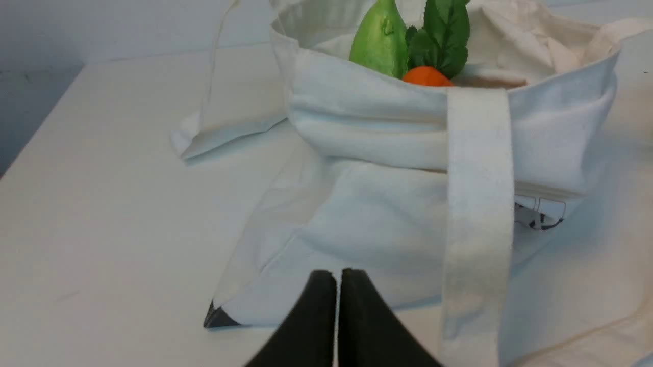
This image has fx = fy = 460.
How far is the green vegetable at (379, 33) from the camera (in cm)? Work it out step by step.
Physical span ≈ 3.2 cm
Endpoints: (359, 28), (406, 41)
Apparent span = √((406 − 359)² + (41 − 28)²) = 49 px
Distance = focal length × physical span ÷ apparent span = 460 × 3.2 ÷ 49 = 30.0 cm
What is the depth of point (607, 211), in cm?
28.7
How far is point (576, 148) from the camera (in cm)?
21.1
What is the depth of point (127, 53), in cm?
56.3
